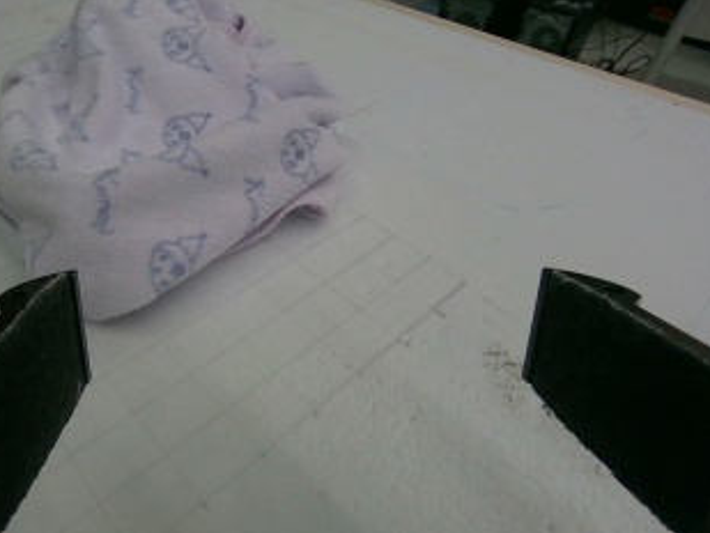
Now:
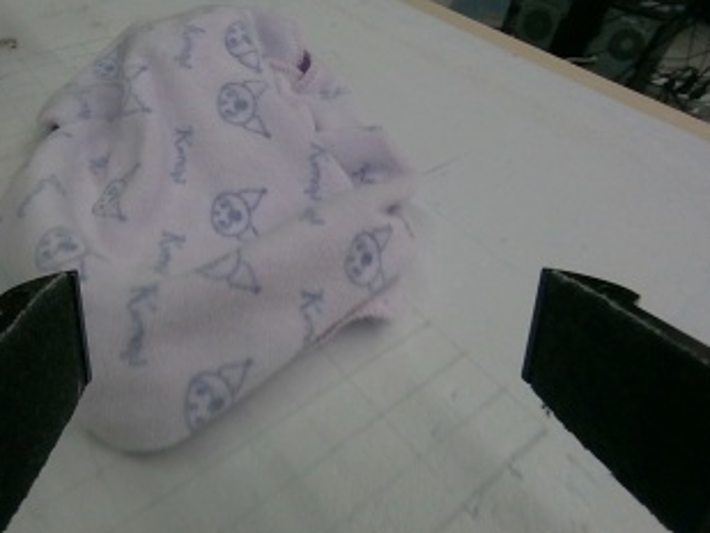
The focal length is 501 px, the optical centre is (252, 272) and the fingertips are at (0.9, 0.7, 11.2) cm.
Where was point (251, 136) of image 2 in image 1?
[194, 71]
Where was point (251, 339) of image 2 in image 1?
[204, 216]
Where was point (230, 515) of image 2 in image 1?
[198, 360]
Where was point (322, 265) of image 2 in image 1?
[261, 155]
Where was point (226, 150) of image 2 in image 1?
[173, 83]
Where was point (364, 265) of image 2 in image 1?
[297, 159]
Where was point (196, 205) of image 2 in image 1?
[150, 129]
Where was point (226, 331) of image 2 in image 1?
[181, 208]
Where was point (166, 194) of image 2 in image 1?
[123, 122]
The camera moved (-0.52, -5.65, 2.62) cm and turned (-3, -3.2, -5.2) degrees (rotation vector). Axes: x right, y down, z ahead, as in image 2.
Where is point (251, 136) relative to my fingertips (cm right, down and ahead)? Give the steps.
Match in image 1: (194, 71)
Lens distortion: small
Without the rotation = (194, 71) rotated by (3, 3.2, 5.2) degrees = (241, 37)
Parallax in y = 37 − 136 = -99 px
Pixels from centre = 37 − 272 = -235 px
Depth = (focal length × move down − pixels from centre × move ahead) ÷ parallax = (501 × (-5.65) − (-235) × 2.62) ÷ (-99) = (-2830.65 − (-615.7)) ÷ (-99) = -2214.95 ÷ (-99) = 22.4 cm
Right of the camera = (x − centre x) × depth ÷ focal length = (251 − 252) × 22.4 ÷ 501 = 0.0 cm
Down from the camera = (y − centre y) × depth ÷ focal length = (136 − 272) × 22.4 ÷ 501 = -6.1 cm
From the fingertips = (right, down, depth) − fingertips = (0.0, -6.1, 22.4) − (0.9, 0.7, 11.2) = (-0.9, -6.8, 11.2) cm
Would the fingertips close on that exact spot? no
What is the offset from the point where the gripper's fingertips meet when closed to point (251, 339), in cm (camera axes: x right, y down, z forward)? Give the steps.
Match in image 1: (204, 216)
Lens distortion: small
Without the rotation = (204, 216) rotated by (3, 3.2, 5.2) degrees = (238, 187)
Parallax in y = 187 − 339 = -152 px
Pixels from centre = 187 − 272 = -85 px
Depth = (focal length × move down − pixels from centre × move ahead) ÷ parallax = (501 × (-5.65) − (-85) × 2.62) ÷ (-152) = (-2830.65 − (-222.7)) ÷ (-152) = -2607.95 ÷ (-152) = 17.2 cm
Right of the camera = (x − centre x) × depth ÷ focal length = (251 − 252) × 17.2 ÷ 501 = 0.0 cm
Down from the camera = (y − centre y) × depth ÷ focal length = (339 − 272) × 17.2 ÷ 501 = 2.3 cm
From the fingertips = (right, down, depth) − fingertips = (0.0, 2.3, 17.2) − (0.9, 0.7, 11.2) = (-0.9, 1.6, 6.0) cm
Would the fingertips close on that exact spot? no
